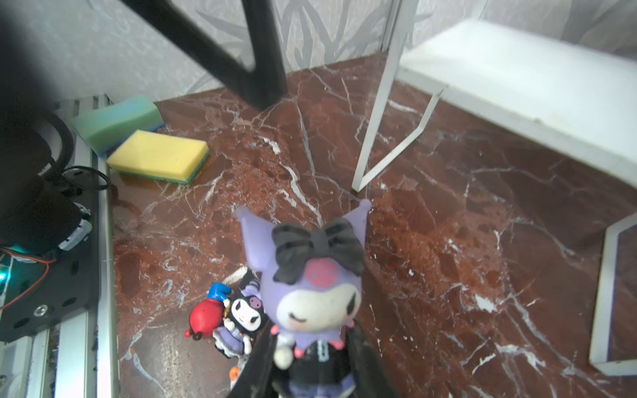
Operator: Figure out whether pixel x=519, y=193 or pixel x=118, y=66 is nearer the camera.
Robot: pixel x=519, y=193
Operator: In this picture, how far from the camera is pixel x=141, y=268?
Robot: 24.8 centimetres
Operator: Straight-line distance, pixel x=141, y=268 to pixel x=86, y=154?
Robot: 23.3 centimetres
